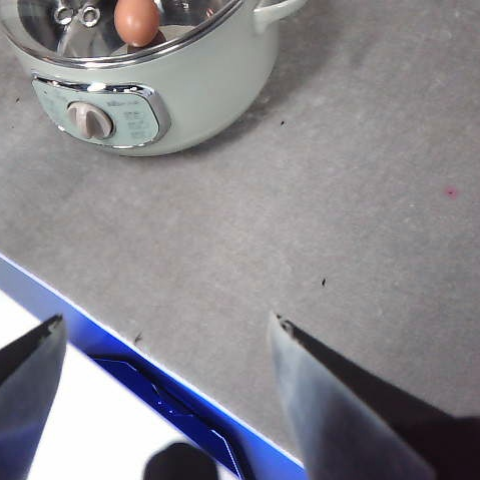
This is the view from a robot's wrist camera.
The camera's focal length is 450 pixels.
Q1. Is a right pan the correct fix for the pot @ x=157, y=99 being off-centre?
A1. no

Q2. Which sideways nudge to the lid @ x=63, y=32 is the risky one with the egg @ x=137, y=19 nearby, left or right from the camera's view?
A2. right

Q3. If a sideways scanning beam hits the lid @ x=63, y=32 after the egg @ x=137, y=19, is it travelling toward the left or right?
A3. left

